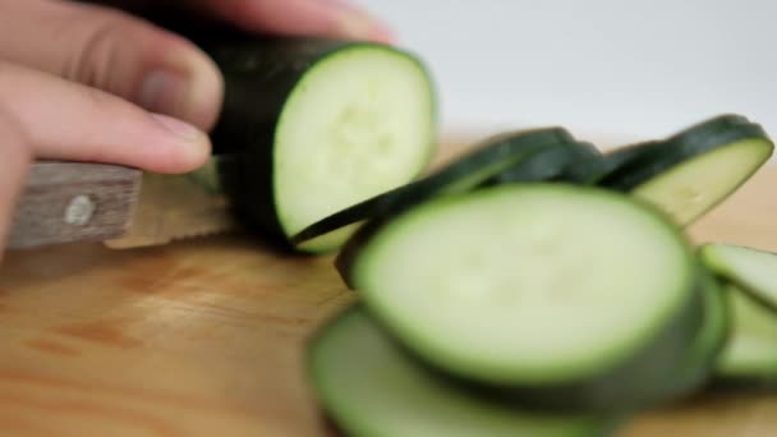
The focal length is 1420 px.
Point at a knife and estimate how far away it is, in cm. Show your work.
Location: (119, 206)
Endpoints: (14, 211), (229, 203)
Size in pixels = √((229 - 14)² + (211 - 203)²) = 215 px
True size ≈ 4.5 cm
Depth = focal length × true size / size in pixels = 1420 × 4.5 / 215 = 29.7 cm
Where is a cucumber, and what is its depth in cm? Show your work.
Location: (533, 290)
Endpoints: (336, 262), (699, 316)
Size in pixels = √((699 - 336)² + (316 - 262)²) = 367 px
True size ≈ 5.9 cm
Depth = focal length × true size / size in pixels = 1420 × 5.9 / 367 = 22.8 cm
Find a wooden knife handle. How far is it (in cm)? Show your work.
Location: (74, 203)
Endpoints: (13, 220), (139, 185)
Size in pixels = √((139 - 13)² + (220 - 185)²) = 131 px
True size ≈ 2.7 cm
Depth = focal length × true size / size in pixels = 1420 × 2.7 / 131 = 29.3 cm
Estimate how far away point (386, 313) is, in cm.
22.7
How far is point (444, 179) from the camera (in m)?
0.28
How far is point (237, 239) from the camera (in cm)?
34.0
